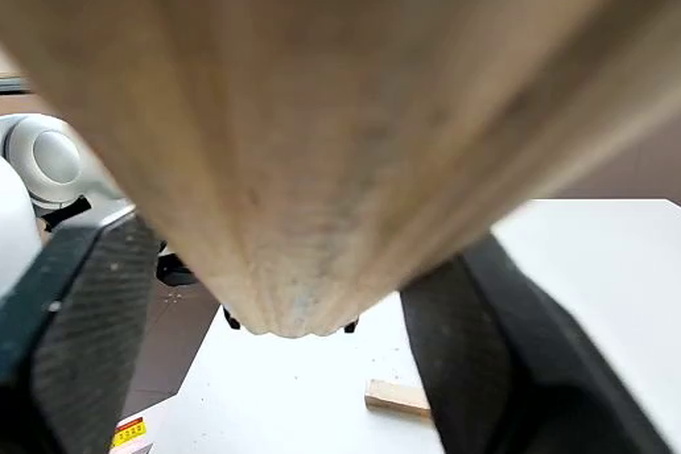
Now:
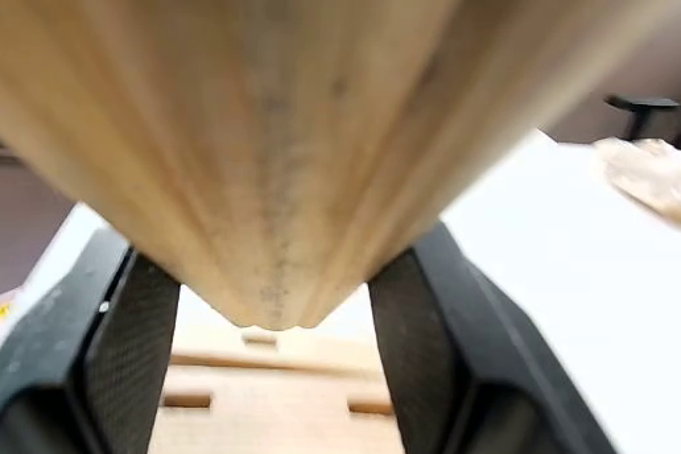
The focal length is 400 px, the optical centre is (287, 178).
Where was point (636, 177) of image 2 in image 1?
out of view
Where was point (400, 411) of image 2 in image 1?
on the gripper
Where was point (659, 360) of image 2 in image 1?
out of view
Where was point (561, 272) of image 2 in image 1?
out of view
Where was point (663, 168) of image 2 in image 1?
out of view
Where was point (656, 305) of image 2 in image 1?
out of view
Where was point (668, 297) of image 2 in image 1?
out of view
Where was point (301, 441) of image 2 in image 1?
out of view
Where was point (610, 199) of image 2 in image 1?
out of view
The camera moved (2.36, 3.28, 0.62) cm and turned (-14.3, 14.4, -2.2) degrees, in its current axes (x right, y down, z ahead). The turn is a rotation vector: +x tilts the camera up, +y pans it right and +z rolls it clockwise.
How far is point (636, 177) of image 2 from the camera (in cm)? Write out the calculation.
In image 1: out of view, so can't triangulate
Depth by eye ≈ 59.4 cm
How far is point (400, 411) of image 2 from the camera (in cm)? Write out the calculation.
In image 1: it moves with the camera, so can't triangulate
Depth by eye ≈ 7.5 cm
